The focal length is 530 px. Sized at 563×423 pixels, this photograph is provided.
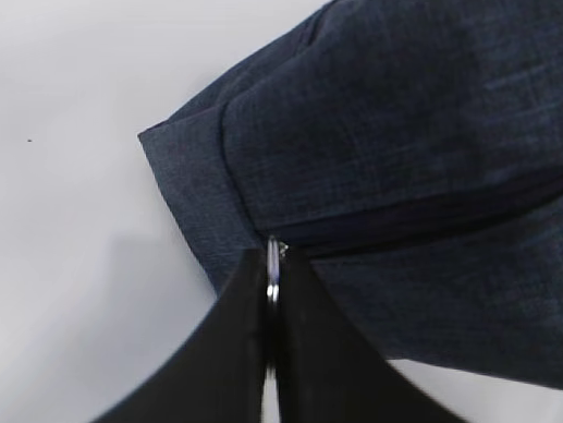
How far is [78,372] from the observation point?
0.21 m

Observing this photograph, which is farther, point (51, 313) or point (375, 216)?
point (51, 313)

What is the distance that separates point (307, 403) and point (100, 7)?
0.23 metres

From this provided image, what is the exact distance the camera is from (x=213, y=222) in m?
0.20

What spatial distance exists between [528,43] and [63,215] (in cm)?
18.4

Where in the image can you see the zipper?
(437,217)

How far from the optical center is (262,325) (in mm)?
97

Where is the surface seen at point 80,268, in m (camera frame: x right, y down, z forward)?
(-0.082, 0.023, 0.221)

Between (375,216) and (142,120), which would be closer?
(375,216)

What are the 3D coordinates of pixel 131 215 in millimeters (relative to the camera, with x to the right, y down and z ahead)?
(-66, 2, 234)

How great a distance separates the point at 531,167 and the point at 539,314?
3.5 centimetres

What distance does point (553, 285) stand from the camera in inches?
4.82

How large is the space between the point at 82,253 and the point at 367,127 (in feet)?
0.47

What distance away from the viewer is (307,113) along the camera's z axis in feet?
0.46

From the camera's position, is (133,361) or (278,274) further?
(133,361)

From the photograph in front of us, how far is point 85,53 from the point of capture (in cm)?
23.9

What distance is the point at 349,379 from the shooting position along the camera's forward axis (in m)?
0.07

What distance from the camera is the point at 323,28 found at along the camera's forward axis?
0.466ft
